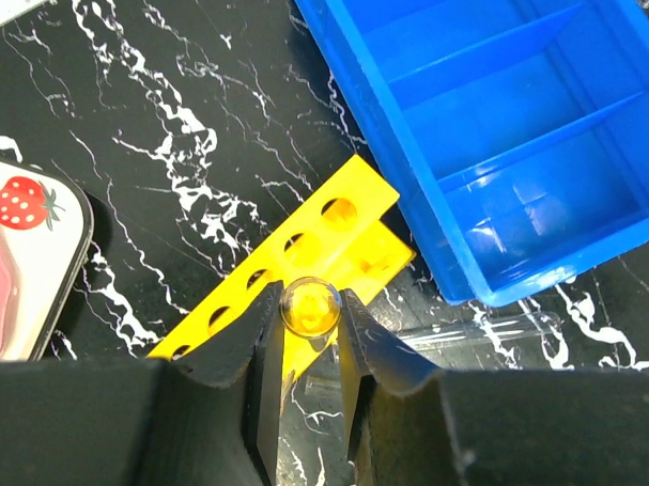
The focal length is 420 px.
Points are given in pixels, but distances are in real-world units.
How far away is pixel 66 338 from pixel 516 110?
422mm

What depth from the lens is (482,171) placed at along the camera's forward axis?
0.325 metres

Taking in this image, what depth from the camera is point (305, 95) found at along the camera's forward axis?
14.56 inches

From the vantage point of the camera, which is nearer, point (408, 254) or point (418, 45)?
point (408, 254)

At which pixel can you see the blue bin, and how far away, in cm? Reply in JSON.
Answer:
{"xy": [479, 112], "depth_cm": 36.2}

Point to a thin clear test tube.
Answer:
(310, 304)

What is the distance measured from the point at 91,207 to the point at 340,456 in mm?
287

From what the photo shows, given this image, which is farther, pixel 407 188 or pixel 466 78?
pixel 466 78

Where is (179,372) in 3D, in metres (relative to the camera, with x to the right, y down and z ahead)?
(-0.013, 0.012, 0.038)

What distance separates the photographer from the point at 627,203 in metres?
0.347

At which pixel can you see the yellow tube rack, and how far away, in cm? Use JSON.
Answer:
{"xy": [338, 212], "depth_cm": 26.6}

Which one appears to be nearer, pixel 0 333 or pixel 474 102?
pixel 0 333

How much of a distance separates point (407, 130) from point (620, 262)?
224 mm

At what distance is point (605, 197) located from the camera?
34.9cm

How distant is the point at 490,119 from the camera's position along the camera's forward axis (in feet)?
1.185

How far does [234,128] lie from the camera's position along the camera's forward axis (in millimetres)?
363

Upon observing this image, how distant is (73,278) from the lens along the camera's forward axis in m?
0.324

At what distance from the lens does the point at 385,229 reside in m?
0.332

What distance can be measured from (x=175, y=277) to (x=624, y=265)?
0.371 m

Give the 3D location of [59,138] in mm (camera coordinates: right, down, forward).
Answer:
(-232, -92, 359)
